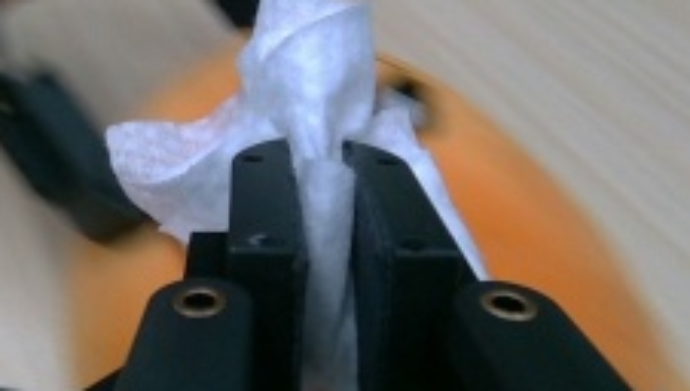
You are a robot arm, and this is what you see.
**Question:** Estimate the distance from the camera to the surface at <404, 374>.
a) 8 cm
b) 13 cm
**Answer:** a

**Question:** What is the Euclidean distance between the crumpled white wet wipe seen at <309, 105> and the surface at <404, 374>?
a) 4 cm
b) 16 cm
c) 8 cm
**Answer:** a

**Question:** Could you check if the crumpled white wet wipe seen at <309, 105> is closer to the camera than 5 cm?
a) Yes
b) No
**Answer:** b

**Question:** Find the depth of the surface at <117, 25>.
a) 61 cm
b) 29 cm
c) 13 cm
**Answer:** b

